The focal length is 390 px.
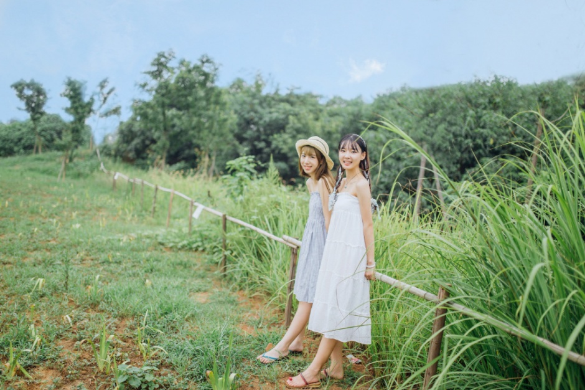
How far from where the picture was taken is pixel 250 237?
15.4ft

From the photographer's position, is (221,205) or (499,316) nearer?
(499,316)

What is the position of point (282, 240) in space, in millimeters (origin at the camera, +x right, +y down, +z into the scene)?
(-92, 404, 3490)

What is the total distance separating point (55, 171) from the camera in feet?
68.0

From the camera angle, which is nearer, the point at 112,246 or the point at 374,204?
the point at 374,204

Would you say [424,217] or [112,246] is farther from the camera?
[112,246]

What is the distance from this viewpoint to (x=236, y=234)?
480cm

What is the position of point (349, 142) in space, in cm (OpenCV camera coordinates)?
(34, -31, 234)

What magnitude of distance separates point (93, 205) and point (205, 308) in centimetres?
733

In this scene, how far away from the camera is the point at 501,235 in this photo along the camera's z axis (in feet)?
4.92

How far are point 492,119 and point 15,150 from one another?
97.3ft

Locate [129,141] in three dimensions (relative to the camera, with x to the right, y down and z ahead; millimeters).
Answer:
(-12204, -4022, 29125)

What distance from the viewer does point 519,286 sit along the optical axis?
4.60 ft

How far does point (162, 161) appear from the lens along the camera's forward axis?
2375 centimetres

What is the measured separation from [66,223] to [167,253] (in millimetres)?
2609

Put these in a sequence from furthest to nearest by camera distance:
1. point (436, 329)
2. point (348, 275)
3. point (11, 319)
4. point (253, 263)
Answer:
point (253, 263) → point (11, 319) → point (348, 275) → point (436, 329)

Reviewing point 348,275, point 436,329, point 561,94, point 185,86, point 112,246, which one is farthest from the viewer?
point 185,86

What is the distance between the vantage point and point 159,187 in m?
9.12

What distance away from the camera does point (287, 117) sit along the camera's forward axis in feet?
87.8

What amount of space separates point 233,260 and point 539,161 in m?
6.24

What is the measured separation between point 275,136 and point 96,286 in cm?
2214

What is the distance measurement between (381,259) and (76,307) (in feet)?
8.72

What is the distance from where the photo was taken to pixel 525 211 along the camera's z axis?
62.5 inches
